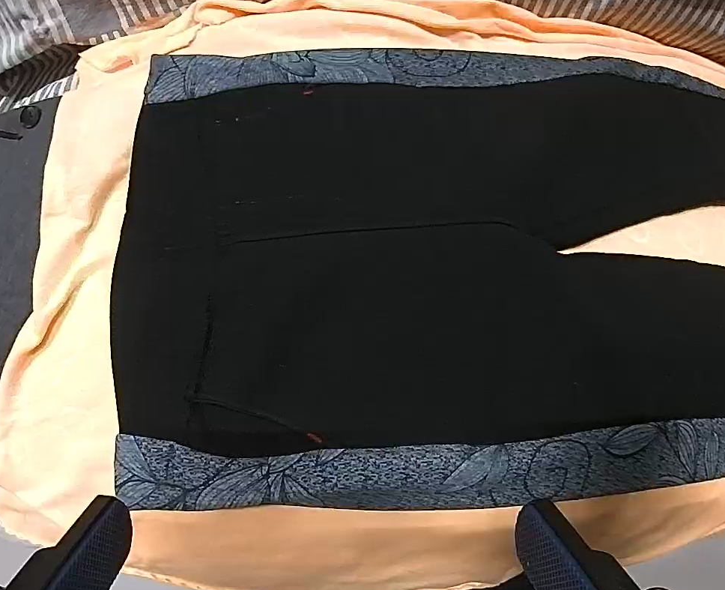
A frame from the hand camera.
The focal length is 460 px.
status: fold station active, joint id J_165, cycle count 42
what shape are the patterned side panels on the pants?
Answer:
long narrow strips
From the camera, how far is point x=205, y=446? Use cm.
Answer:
approximately 25.5 cm
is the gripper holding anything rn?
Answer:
nothing, jaws look empty
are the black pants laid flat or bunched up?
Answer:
laid flat
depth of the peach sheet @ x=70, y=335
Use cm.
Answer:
approximately 29.2 cm
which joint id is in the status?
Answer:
J_165
